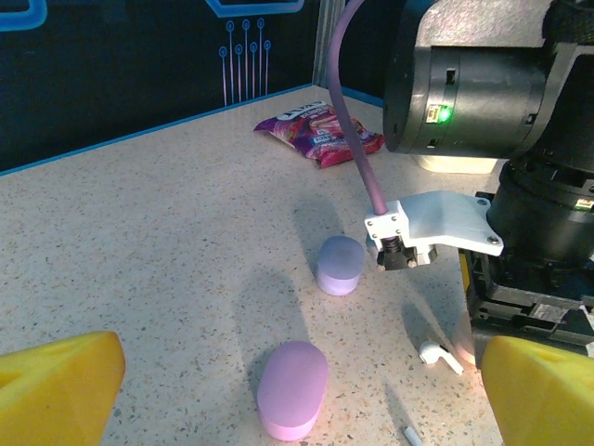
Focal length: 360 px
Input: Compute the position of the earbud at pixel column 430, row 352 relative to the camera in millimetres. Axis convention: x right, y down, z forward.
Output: (99, 96, 266)
